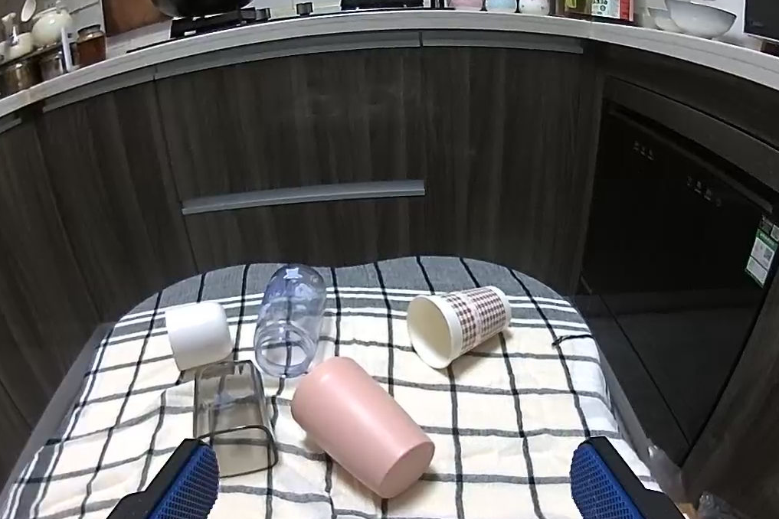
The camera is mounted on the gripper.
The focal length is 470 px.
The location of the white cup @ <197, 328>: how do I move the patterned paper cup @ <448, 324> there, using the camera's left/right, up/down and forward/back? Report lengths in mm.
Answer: Left: 254 mm; down: 5 mm; forward: 21 mm
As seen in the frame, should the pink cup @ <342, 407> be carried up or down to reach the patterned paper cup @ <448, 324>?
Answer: Up
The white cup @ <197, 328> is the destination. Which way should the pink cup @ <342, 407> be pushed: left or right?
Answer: Left
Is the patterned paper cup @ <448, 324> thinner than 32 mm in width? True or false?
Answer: False
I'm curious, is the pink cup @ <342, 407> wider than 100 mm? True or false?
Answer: False
